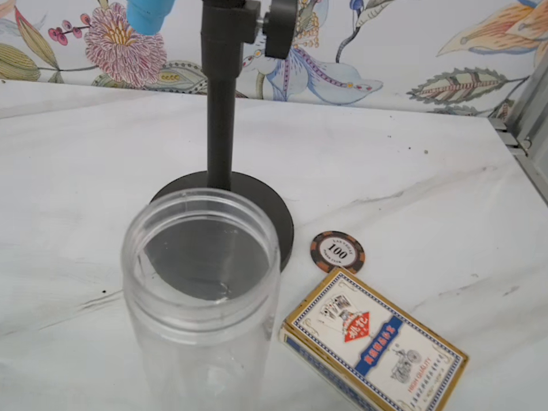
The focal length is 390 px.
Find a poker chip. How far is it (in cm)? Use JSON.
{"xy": [335, 249], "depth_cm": 28.3}
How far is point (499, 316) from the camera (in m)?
0.256
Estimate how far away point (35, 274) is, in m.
0.257
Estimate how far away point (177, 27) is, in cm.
42.1
